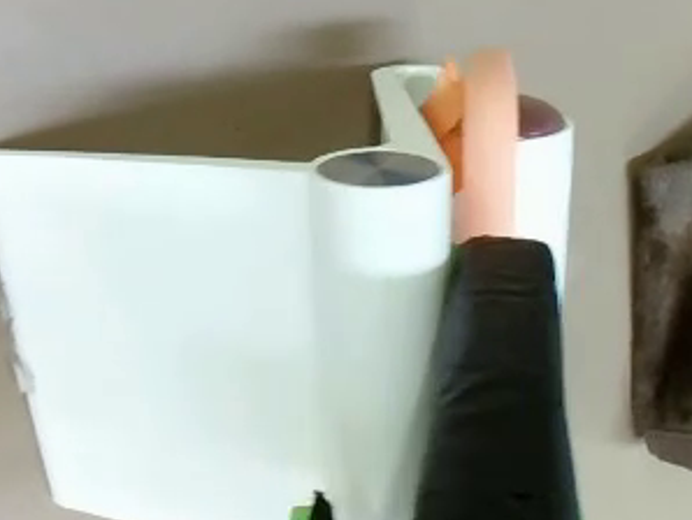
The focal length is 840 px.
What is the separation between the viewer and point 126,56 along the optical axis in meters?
0.201

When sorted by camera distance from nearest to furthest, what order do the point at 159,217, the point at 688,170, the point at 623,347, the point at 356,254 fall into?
the point at 356,254
the point at 159,217
the point at 688,170
the point at 623,347

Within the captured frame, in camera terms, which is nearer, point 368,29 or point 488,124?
point 488,124

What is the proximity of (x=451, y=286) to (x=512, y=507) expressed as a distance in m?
0.063

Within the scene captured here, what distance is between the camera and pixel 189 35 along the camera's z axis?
210 millimetres

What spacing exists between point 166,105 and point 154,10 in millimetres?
25

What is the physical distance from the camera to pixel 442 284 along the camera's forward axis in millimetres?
153

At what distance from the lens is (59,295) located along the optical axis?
19.2cm

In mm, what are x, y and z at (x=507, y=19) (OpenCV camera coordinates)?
(54, -81, 273)

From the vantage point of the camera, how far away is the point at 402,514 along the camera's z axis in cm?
16.7

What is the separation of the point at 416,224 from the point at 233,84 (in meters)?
0.097

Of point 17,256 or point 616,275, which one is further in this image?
point 616,275

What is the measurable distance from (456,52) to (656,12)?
0.112 m

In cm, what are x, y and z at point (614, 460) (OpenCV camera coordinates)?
(13.5, 10.1, 40.2)

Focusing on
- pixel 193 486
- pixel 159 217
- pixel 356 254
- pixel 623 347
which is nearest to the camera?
pixel 356 254

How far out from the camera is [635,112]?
328mm

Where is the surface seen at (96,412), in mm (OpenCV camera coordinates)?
(-63, 38, 203)

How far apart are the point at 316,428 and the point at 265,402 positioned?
0.51 inches

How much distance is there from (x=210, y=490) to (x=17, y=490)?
0.201 feet

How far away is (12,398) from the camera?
210 mm

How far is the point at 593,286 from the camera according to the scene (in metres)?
0.346

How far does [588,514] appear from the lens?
40.4cm
